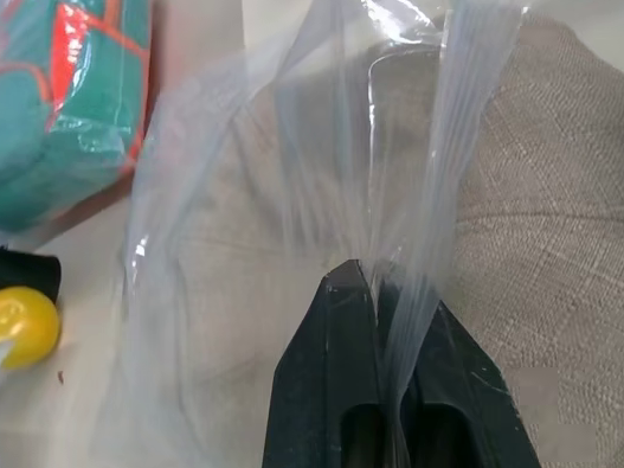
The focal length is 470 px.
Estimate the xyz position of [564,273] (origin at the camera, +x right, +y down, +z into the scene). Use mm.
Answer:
(54, 8, 98)

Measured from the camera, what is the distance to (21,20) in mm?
372

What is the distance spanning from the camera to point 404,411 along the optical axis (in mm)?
62

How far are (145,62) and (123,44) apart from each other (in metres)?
0.019

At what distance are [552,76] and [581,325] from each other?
0.221 ft

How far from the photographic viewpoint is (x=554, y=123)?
0.373ft

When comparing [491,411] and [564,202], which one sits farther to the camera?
[564,202]

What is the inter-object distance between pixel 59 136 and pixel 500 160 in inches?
11.59

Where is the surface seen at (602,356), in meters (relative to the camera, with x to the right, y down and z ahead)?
(0.060, 0.025, 0.092)

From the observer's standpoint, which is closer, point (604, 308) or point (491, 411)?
point (491, 411)

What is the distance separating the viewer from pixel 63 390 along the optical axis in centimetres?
34.1

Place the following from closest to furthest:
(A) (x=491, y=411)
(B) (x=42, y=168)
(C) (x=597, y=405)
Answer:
(A) (x=491, y=411)
(C) (x=597, y=405)
(B) (x=42, y=168)

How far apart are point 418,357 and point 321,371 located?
0.014 m

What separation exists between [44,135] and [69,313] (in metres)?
0.144

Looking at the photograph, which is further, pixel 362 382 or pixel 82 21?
pixel 82 21

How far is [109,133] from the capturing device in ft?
1.070

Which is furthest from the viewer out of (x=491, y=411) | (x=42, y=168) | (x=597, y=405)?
(x=42, y=168)

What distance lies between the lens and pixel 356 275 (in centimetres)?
8.3

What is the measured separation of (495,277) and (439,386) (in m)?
0.048

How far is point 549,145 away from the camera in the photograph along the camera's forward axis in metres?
0.111

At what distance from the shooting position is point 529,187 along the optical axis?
106 millimetres

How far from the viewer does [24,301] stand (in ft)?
1.182

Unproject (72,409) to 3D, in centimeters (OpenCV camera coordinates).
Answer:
(-16.7, 12.3, 32.4)
